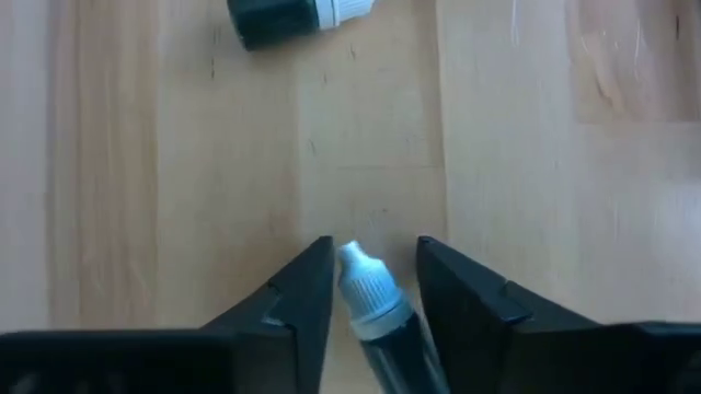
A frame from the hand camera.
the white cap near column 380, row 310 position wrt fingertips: 0.3 cm left, 0.2 cm down, 2.3 cm back
